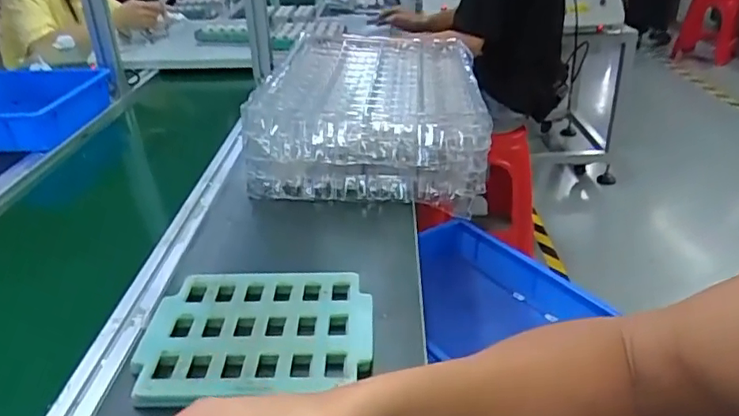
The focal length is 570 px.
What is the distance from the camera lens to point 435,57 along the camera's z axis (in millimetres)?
1163

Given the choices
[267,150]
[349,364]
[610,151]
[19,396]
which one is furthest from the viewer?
[610,151]

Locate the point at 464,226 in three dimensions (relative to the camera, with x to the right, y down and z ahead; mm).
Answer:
(186, 37, 1115)

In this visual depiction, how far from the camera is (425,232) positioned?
1.102 metres

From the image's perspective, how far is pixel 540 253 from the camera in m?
2.018

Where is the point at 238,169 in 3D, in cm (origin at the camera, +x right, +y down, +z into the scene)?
(-19.5, -5.7, 84.3)

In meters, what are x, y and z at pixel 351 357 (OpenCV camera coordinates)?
(-0.017, 0.143, 0.541)

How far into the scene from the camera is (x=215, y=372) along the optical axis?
516 millimetres

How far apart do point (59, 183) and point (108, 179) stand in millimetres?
157

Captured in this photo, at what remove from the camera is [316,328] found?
0.591 metres

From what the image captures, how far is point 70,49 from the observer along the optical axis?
1.398 metres

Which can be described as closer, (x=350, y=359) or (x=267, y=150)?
(x=350, y=359)

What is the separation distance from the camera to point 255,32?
50.56 inches

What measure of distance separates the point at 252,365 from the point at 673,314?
359 mm

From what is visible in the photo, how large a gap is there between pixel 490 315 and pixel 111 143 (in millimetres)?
888

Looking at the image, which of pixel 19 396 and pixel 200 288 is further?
pixel 19 396

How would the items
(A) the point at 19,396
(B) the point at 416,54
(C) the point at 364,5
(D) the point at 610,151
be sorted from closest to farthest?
(A) the point at 19,396 < (B) the point at 416,54 < (C) the point at 364,5 < (D) the point at 610,151

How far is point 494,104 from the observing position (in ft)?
5.247

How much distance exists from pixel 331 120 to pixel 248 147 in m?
0.135

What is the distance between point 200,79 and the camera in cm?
152.7

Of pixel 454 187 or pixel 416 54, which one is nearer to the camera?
pixel 454 187

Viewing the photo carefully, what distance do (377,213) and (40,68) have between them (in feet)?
2.983

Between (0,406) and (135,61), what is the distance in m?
0.959
